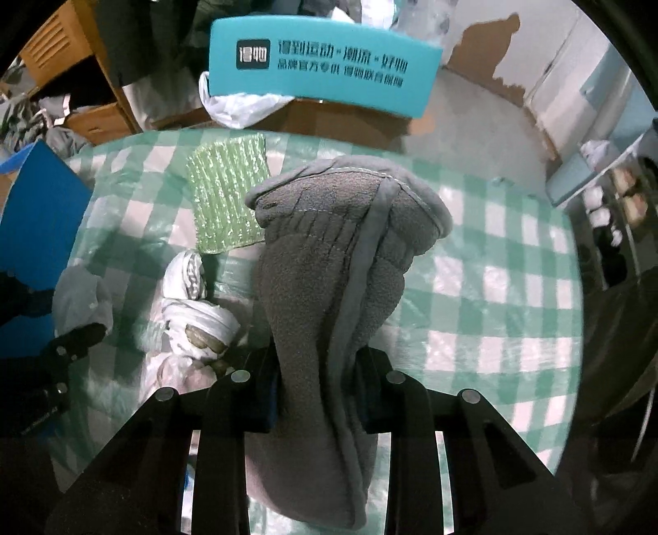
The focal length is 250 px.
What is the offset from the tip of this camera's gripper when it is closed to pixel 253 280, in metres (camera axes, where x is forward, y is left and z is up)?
(0.070, 0.053, 0.025)

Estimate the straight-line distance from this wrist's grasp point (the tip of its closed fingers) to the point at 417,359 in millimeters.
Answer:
112

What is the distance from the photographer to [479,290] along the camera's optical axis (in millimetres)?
207

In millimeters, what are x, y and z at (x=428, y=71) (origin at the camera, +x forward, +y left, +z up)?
(268, -163, 288)

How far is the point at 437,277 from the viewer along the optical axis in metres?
0.210

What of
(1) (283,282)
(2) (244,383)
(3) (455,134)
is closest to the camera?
(2) (244,383)

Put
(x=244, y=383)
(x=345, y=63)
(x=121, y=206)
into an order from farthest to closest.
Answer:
(x=345, y=63)
(x=121, y=206)
(x=244, y=383)

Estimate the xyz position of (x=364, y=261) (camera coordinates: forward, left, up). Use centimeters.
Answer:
(9.7, -1.8, 0.2)

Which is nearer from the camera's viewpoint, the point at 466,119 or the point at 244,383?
the point at 244,383

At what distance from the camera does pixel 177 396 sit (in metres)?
0.066

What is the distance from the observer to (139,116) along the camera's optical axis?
0.476 m

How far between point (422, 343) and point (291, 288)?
15.1 centimetres

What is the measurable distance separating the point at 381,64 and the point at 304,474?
17.01 inches

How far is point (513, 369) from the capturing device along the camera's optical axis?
0.185m

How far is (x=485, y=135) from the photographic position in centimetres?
81.0

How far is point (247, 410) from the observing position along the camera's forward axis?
0.067 meters

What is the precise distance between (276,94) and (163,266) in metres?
0.301

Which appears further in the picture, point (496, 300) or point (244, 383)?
point (496, 300)

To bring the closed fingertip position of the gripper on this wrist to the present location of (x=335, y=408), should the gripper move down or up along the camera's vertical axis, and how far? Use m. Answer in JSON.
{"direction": "down", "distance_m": 0.019}

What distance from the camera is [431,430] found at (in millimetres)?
52

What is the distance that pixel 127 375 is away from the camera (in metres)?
0.158

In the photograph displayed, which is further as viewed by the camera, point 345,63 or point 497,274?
point 345,63

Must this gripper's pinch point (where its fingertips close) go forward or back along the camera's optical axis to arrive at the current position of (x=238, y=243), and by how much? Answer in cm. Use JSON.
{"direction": "forward", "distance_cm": 7.1}

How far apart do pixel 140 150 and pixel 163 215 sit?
9.7cm

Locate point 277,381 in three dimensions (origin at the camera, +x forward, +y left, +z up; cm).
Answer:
(8.6, 1.5, -4.2)

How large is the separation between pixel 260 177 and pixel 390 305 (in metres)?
0.161
